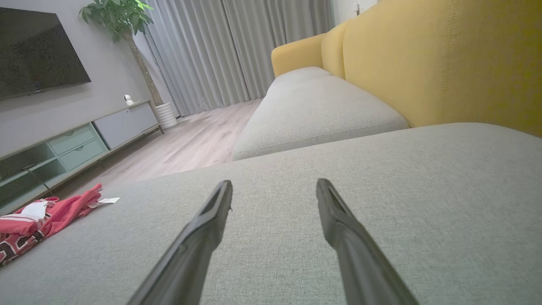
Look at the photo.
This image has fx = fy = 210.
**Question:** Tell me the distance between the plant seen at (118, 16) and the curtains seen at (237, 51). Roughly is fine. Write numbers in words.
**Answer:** one hundred sixty-four centimetres

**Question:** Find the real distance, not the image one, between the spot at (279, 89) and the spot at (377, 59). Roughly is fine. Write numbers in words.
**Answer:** seventy-six centimetres

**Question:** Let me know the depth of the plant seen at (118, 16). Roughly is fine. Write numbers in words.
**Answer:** two hundred fifty-seven centimetres

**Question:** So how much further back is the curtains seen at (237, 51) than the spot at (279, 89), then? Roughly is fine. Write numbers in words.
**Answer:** one hundred ninety-five centimetres

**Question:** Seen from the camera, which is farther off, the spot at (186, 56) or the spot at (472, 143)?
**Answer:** the spot at (186, 56)

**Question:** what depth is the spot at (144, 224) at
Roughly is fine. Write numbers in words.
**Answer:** thirty-three centimetres

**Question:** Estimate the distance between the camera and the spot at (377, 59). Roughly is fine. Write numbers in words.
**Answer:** eighty-one centimetres

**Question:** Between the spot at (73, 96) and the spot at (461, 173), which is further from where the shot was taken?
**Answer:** the spot at (73, 96)

